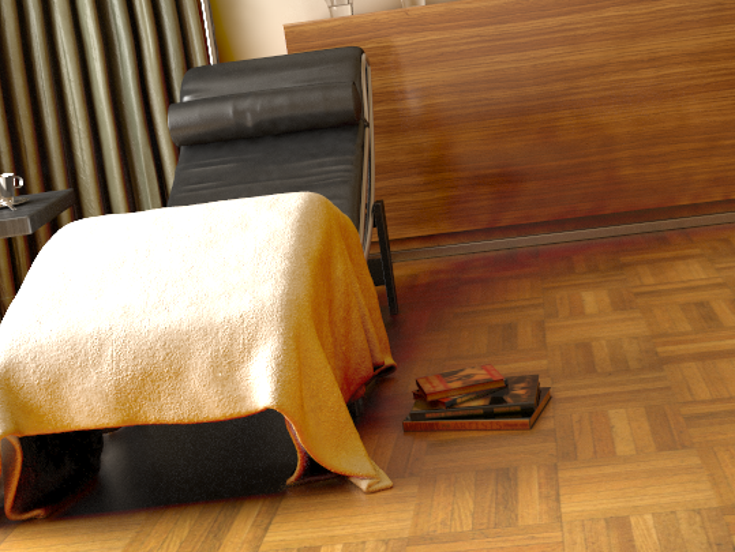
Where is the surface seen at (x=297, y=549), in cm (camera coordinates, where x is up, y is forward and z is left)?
(-46, 210, 12)

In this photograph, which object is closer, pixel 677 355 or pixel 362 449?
pixel 362 449

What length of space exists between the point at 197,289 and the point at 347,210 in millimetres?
990

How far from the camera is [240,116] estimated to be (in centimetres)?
353

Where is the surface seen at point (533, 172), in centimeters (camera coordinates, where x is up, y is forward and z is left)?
(37, 422, -59)

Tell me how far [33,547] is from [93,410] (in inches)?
10.4

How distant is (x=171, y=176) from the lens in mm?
4443

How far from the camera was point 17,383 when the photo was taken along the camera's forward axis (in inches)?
91.6

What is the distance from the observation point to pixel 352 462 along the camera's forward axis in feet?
7.60

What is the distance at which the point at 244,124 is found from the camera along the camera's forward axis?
11.6ft

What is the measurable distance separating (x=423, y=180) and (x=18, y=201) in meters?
1.54

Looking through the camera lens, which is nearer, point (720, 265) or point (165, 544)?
point (165, 544)

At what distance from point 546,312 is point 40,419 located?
1.53 metres

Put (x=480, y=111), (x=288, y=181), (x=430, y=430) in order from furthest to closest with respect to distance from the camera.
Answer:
(x=480, y=111) → (x=288, y=181) → (x=430, y=430)

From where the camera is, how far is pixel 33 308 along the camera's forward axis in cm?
241

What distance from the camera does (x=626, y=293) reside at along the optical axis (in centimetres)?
344

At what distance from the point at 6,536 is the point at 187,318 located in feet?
1.76

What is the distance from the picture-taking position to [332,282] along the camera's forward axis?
2599 mm

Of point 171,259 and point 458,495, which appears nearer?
point 458,495

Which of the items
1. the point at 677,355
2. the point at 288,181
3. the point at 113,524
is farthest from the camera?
the point at 288,181

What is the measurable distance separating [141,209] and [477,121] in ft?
4.17

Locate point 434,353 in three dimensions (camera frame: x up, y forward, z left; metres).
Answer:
(-0.20, 3.13, -0.17)

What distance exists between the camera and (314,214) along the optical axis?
2580 mm
